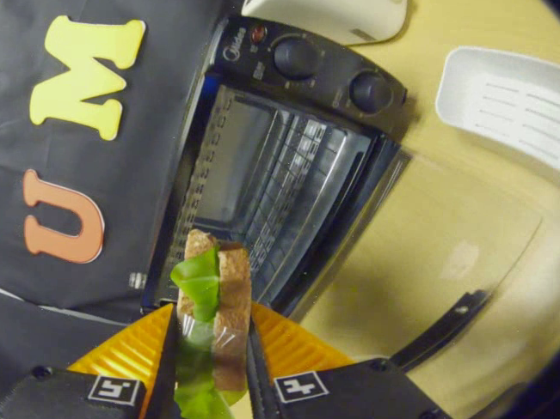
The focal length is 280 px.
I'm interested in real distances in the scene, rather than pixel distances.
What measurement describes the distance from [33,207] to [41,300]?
481 millimetres

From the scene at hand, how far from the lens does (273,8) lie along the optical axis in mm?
258

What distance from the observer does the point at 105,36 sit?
433 millimetres

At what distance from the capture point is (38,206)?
0.58 m

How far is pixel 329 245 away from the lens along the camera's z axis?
274mm

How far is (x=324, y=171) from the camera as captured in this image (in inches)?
11.15

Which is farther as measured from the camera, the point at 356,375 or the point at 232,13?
the point at 232,13

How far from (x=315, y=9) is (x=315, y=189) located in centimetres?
23.5

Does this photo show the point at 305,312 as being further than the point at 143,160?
No

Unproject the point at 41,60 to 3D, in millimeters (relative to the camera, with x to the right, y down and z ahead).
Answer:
(-567, -440, 402)

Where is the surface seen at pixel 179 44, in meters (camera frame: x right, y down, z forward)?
(-0.203, -0.435, 0.500)

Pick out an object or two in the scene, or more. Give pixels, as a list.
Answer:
- lowered door (454,249)
- wooden table (488,0)
- white ribbed tray (532,112)

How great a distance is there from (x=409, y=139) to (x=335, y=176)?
8.8 centimetres

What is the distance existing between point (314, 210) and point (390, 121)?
128 mm

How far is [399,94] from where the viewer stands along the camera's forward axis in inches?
8.61

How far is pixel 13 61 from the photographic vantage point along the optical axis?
0.36 metres

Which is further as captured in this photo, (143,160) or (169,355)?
(143,160)

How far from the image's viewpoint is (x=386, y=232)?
24.7 cm
